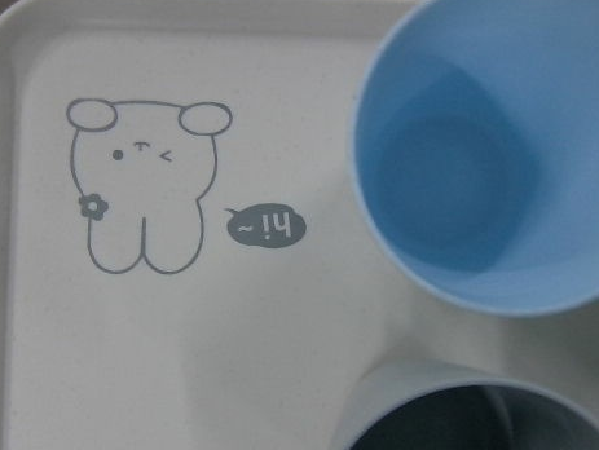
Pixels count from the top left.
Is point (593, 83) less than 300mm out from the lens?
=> yes
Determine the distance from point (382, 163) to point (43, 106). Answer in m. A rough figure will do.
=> The distance is about 0.12m.
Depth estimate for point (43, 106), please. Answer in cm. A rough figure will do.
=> The camera is 22cm from point (43, 106).
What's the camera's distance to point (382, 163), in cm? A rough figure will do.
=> 21cm, roughly.
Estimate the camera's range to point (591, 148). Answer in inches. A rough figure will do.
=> 6in from the camera.
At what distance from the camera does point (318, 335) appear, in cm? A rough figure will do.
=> 21cm from the camera.
